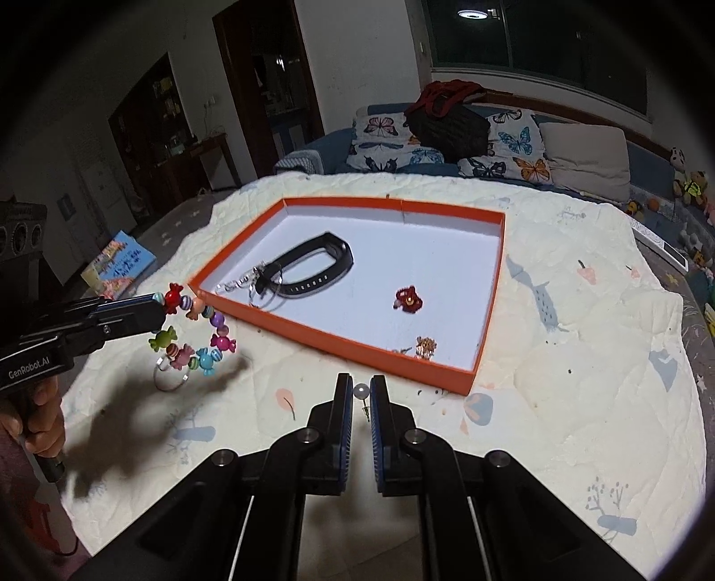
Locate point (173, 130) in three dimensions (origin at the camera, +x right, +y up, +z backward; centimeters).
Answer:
(-218.1, 209.7, -215.8)

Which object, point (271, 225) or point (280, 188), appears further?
point (280, 188)

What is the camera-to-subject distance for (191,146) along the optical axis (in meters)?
1.862

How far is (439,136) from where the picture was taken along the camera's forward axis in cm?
127.5

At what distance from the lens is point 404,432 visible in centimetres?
8.1

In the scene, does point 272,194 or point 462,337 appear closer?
point 462,337

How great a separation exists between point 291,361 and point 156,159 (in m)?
3.853

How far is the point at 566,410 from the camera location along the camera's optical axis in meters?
0.132

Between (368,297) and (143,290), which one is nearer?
(368,297)

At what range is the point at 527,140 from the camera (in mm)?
1117

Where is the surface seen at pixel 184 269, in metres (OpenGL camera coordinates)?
(-0.257, 0.057, -0.343)

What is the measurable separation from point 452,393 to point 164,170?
8.793ft

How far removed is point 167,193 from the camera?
2.007 meters

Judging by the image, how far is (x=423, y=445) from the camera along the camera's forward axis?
0.074 meters

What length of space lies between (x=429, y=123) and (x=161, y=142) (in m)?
3.267

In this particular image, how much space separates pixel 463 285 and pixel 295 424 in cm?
17.2

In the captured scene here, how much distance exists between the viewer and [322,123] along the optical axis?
5.857 ft

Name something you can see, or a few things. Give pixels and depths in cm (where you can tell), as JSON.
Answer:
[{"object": "pearl earring", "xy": [360, 391]}, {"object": "box", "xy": [119, 264]}, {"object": "white quilt", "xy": [559, 380], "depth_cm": 14.8}, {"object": "silver ring", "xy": [170, 380]}, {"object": "black watch band", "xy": [313, 268]}, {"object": "bracelet", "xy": [197, 333]}]
